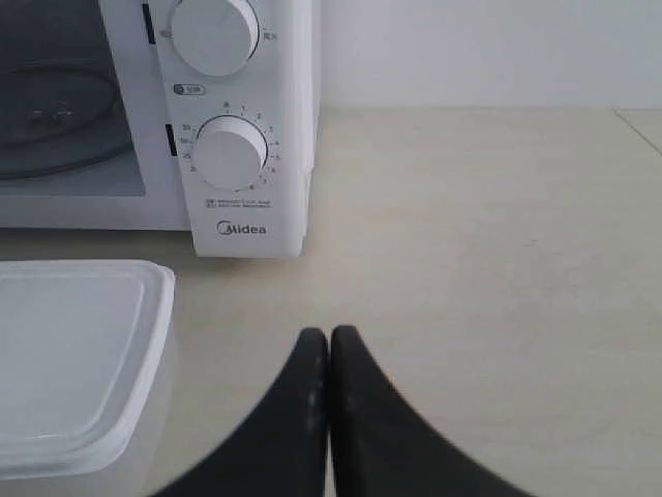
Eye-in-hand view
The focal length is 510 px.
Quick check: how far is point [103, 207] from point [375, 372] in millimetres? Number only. 364
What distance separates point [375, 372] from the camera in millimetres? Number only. 95
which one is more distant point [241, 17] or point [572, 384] point [572, 384]
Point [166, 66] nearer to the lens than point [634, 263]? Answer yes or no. Yes.
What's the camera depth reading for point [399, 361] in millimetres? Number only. 330
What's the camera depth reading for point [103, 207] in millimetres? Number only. 405
